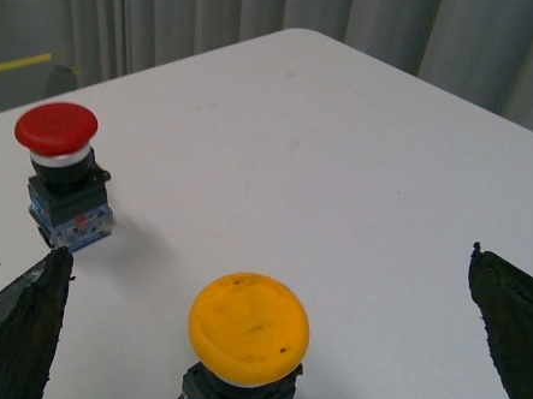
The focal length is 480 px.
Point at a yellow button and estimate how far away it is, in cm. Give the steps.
Location: (248, 325)
Endpoints: (189, 329), (308, 329)
Size in the image = 308 - 189 = 119 px
Real size ≈ 3.8 cm
Distance = focal length · real size / size in the image = 480 · 3.8 / 119 = 15.3 cm
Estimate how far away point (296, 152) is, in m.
0.370
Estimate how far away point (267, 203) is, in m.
0.318
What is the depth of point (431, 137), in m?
0.404
